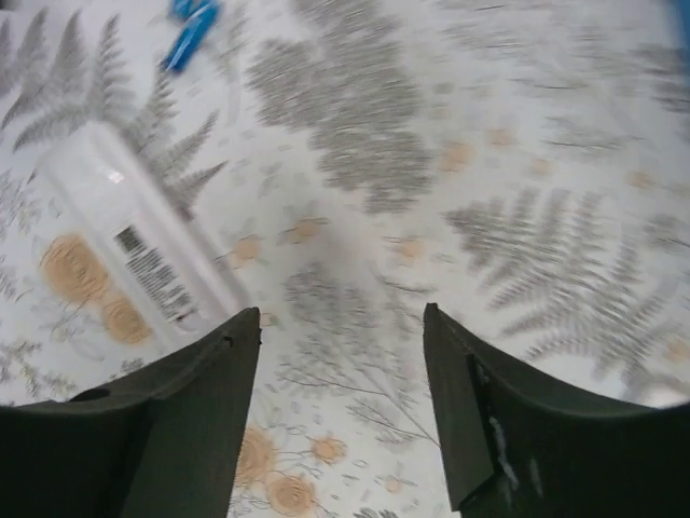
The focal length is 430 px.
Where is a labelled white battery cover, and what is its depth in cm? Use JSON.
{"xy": [159, 258], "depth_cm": 22.1}
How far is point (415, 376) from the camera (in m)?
0.26
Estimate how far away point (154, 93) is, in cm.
23.1
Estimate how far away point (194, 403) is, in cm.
8.7
